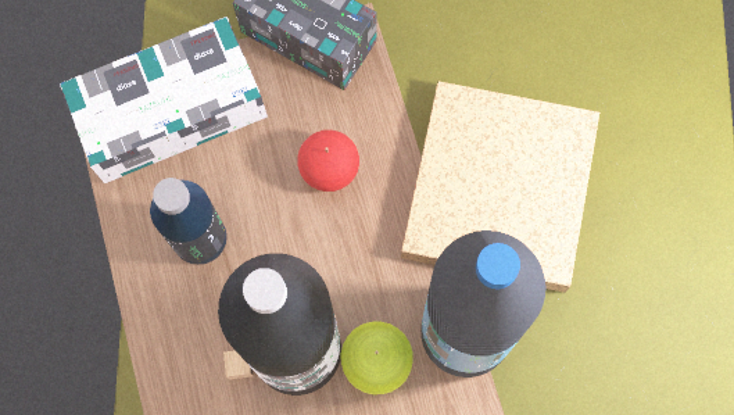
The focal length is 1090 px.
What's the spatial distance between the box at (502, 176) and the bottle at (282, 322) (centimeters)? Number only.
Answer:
36.2
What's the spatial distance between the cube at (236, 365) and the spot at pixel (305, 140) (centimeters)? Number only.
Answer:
23.0
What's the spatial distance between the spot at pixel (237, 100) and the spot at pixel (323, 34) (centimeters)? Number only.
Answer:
10.8
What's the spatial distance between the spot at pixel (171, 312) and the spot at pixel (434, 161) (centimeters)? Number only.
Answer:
30.2
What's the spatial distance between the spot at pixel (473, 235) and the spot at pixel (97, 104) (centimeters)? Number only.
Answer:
43.5
